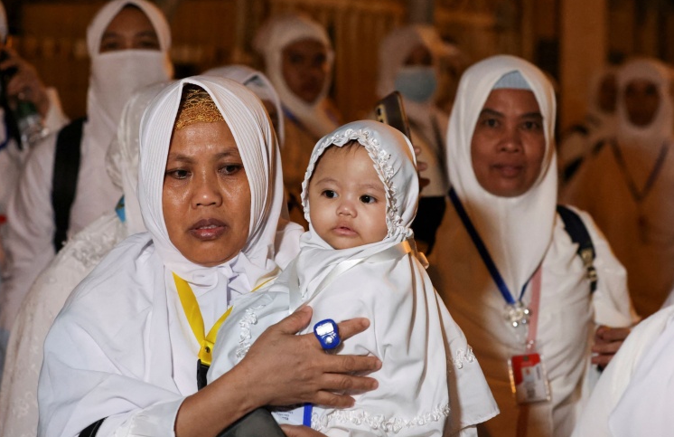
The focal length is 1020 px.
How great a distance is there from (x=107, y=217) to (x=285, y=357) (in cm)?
150

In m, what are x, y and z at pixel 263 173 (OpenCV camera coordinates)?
(-0.21, -0.13, 2.89)

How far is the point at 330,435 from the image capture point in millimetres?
2557

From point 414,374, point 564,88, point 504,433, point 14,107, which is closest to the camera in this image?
point 414,374

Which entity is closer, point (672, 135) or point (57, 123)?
point (57, 123)

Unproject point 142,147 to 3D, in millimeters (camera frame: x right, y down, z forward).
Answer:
(-549, -199, 2880)

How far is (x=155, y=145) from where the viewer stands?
2.81m

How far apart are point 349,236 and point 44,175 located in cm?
249

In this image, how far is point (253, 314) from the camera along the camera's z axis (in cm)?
269

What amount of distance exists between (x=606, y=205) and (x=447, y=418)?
16.9 ft

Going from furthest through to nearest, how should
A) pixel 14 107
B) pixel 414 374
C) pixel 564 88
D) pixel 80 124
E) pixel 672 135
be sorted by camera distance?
pixel 564 88 → pixel 672 135 → pixel 14 107 → pixel 80 124 → pixel 414 374

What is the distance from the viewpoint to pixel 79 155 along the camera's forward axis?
188 inches

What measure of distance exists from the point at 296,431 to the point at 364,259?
0.46m

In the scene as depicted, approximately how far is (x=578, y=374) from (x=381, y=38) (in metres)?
7.42

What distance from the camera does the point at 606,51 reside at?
12.7 metres

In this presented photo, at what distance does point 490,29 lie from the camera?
477 inches

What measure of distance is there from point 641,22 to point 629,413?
515 inches

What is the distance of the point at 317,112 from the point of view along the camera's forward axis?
6.74 m

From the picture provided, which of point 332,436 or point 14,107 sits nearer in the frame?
point 332,436

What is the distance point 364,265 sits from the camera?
2.57m

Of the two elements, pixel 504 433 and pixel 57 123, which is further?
pixel 57 123

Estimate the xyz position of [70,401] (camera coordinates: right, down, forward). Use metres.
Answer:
(-0.69, 0.47, 2.63)

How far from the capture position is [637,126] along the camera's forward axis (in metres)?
8.48
